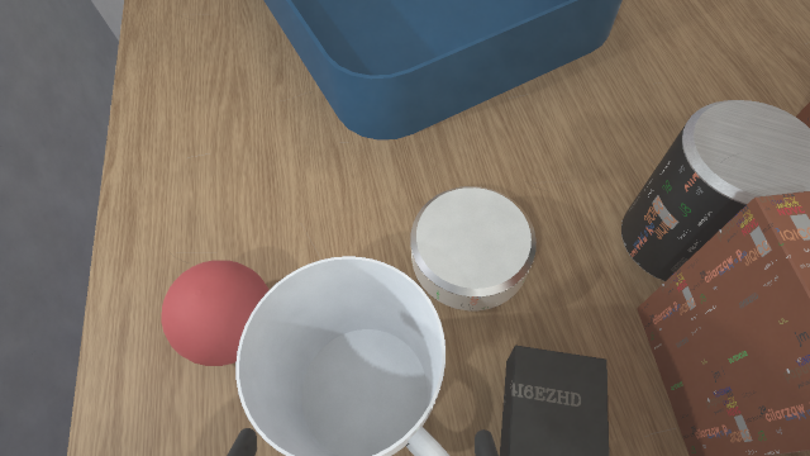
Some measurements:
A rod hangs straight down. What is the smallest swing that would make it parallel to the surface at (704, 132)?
About 90 deg.

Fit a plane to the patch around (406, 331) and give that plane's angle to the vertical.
About 6 deg.

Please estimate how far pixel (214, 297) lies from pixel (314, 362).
About 8 centimeters.

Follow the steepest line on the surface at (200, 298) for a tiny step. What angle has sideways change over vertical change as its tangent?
About 83 deg.

